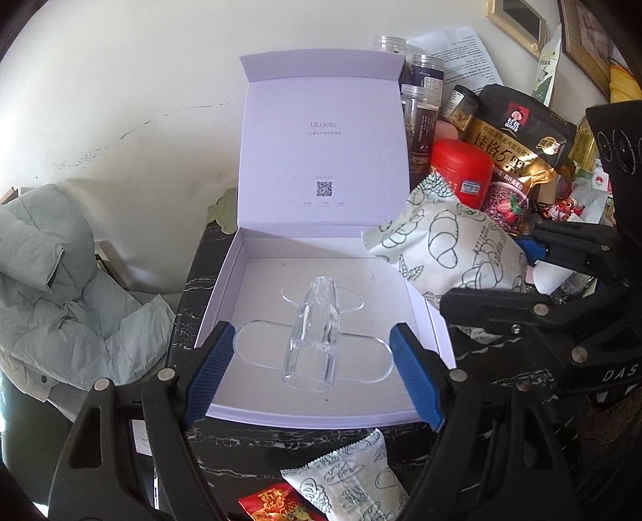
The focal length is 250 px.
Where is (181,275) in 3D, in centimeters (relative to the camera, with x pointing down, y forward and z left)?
(5.8, 67.8, 40.6)

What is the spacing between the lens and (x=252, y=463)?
6.20 inches

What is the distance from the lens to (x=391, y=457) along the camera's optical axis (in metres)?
0.16

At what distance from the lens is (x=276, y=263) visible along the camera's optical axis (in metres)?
0.34

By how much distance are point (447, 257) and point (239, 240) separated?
0.868 ft

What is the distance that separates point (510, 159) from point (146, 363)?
0.84 metres

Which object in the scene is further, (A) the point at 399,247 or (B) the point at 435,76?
(B) the point at 435,76

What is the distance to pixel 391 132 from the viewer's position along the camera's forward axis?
0.959ft

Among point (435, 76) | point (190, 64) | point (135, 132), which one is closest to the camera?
point (435, 76)

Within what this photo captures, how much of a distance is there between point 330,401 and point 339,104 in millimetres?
358

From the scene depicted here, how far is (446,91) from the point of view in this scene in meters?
0.34

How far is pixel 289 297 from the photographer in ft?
0.97

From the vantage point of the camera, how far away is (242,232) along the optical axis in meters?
0.32

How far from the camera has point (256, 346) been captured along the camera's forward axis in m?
0.25

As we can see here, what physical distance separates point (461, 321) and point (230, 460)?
0.22 meters

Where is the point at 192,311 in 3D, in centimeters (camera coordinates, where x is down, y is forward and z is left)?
(7.1, 28.3, 15.4)

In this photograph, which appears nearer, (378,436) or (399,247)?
(399,247)
